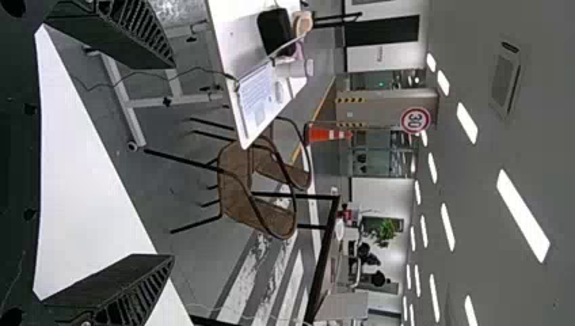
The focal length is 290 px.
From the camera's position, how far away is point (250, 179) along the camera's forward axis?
195.7 cm

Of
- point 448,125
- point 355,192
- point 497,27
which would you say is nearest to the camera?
point 497,27

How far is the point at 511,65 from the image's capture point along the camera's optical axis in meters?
3.37

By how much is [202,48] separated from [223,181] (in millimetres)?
1126

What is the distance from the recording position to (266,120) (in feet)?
4.71

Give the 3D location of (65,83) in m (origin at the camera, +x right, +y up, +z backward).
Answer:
(-0.352, 0.124, -0.461)

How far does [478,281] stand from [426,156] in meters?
4.93

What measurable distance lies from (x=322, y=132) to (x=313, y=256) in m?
2.53

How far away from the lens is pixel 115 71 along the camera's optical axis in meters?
1.37

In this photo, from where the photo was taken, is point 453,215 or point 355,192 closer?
point 453,215

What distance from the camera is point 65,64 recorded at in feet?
3.97

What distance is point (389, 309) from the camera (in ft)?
28.80

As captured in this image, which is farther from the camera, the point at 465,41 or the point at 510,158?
the point at 465,41

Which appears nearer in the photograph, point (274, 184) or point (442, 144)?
point (274, 184)

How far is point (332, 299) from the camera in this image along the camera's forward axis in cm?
155.7

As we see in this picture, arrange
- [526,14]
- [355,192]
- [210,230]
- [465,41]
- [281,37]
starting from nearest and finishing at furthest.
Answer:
[281,37], [210,230], [526,14], [465,41], [355,192]

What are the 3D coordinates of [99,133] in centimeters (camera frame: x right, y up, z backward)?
(-87.4, 13.1, -135.4)

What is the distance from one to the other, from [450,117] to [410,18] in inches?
162.80

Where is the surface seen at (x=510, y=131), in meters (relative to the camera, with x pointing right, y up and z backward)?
(2.628, 0.364, -3.431)

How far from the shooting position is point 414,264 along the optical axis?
357.80 inches

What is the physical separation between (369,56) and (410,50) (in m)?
1.22

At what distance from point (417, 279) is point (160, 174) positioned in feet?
30.21

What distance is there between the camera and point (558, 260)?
8.296 ft
